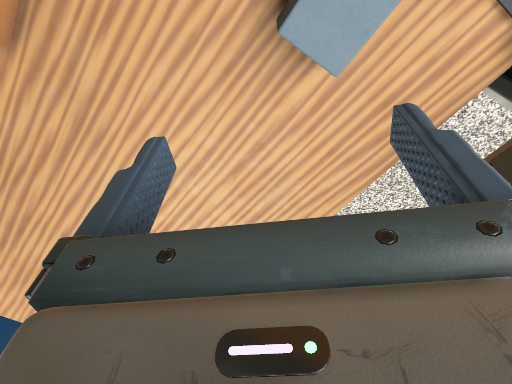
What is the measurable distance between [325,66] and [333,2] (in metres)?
0.06

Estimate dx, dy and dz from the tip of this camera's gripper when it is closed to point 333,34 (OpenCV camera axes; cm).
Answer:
(7.5, -14.6, 18.9)

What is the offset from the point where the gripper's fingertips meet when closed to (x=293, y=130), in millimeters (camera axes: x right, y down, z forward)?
(49, -70, 342)

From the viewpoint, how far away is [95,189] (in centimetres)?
58.9

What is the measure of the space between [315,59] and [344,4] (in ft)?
0.20

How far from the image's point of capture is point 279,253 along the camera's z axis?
0.07 meters

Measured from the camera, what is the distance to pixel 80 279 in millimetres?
74

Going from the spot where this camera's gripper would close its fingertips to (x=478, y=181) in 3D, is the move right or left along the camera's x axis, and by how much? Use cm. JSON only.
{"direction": "right", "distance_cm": 5.7}

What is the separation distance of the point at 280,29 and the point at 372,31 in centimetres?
10.0

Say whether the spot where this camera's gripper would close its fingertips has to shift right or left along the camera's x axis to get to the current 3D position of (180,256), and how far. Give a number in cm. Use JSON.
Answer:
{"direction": "left", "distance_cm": 2.8}

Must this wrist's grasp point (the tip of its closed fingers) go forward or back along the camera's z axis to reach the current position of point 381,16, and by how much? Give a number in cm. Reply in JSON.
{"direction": "forward", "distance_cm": 17.7}

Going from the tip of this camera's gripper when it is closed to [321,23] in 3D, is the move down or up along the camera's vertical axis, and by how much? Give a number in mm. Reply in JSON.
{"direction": "up", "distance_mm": 155}

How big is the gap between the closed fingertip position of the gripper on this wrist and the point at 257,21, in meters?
0.32

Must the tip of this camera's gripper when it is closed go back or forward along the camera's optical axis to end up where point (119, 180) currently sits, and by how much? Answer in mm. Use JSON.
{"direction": "back", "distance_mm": 29}

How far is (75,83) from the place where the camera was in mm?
469

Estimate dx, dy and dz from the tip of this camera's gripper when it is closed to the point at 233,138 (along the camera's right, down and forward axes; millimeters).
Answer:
(-47, -60, 354)

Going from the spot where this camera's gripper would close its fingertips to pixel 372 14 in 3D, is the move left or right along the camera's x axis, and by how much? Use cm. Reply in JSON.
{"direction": "right", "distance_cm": 11.3}

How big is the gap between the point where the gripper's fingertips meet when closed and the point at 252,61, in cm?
32.1

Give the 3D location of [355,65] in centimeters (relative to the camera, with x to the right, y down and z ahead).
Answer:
(13.8, -17.5, 44.1)

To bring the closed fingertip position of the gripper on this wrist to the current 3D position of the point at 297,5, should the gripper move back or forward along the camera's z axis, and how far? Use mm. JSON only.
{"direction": "forward", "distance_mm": 173}
